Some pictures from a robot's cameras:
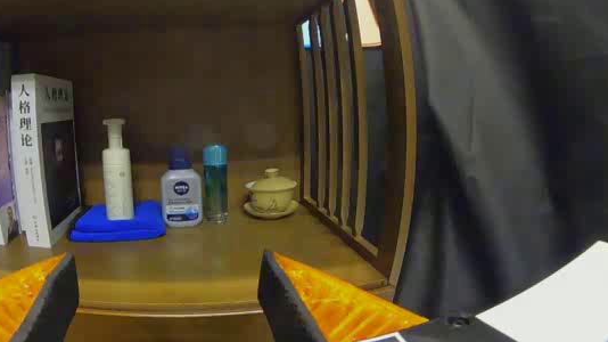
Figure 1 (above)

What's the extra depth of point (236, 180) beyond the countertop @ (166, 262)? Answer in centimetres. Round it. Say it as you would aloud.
Twenty-four centimetres
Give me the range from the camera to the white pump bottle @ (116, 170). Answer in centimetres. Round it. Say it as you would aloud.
Forty-eight centimetres
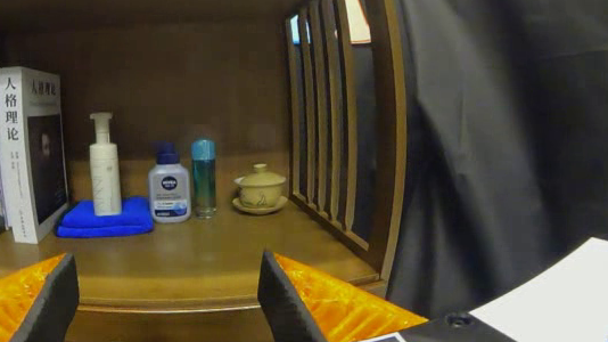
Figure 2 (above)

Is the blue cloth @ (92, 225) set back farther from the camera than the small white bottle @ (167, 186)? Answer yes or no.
No
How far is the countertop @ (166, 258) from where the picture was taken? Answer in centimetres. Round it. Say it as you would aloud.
Thirty-nine centimetres
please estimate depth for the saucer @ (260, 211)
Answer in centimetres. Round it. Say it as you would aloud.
Fifty-five centimetres
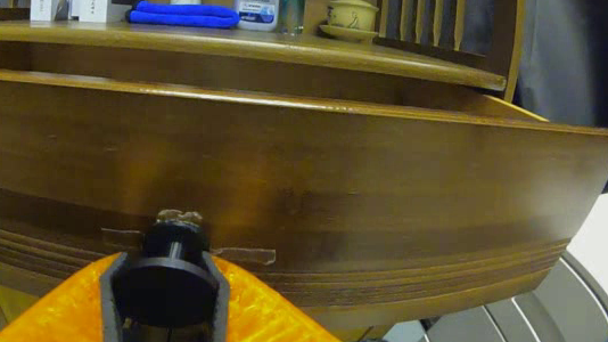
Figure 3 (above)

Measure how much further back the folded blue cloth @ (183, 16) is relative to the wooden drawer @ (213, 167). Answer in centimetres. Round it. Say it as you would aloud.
Twenty-four centimetres
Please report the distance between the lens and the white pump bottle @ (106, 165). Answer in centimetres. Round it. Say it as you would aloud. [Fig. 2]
Forty-seven centimetres
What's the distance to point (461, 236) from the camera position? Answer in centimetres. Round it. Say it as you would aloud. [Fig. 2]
One hundred centimetres
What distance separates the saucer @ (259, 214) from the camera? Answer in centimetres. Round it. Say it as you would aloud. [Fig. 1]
Fifty-six centimetres
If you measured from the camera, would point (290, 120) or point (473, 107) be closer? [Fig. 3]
Point (290, 120)
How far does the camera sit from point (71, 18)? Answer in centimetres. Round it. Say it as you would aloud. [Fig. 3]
Thirty-three centimetres
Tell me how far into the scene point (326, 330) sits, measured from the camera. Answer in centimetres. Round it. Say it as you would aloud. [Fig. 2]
Ten centimetres
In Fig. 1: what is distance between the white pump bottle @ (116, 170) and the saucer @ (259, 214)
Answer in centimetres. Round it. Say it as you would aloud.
Twenty-two centimetres
